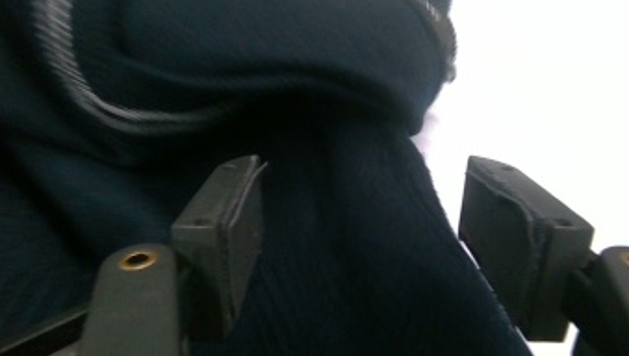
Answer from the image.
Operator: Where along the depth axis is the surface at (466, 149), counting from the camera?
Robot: About 18.6 cm.
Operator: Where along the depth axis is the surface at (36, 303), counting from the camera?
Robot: About 12.0 cm.
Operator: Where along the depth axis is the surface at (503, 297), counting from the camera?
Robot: About 8.5 cm.
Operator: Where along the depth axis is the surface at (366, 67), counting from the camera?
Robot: About 13.8 cm.
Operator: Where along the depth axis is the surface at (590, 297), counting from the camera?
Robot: About 6.6 cm.
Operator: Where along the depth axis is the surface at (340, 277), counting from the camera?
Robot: About 12.3 cm.
